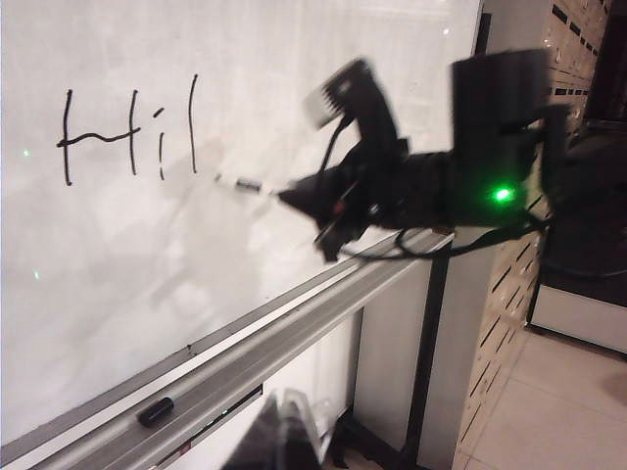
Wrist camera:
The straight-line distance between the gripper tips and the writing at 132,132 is 339 millimetres.
